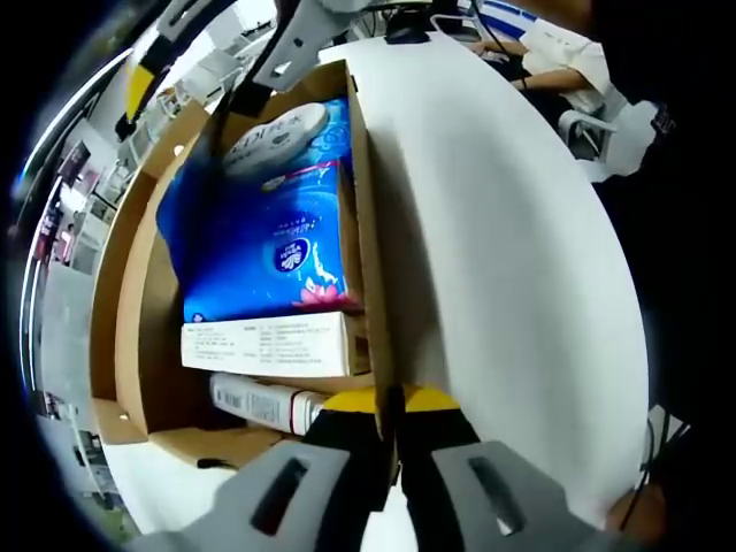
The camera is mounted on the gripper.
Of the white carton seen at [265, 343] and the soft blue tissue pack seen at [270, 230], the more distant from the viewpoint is the soft blue tissue pack.
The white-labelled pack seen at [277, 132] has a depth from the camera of 16.7 cm.
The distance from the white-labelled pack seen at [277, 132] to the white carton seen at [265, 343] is 17.3 cm.
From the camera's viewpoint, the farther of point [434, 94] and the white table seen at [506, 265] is point [434, 94].
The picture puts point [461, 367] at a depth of 14.2 cm.
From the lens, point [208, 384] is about 14.0 cm away.
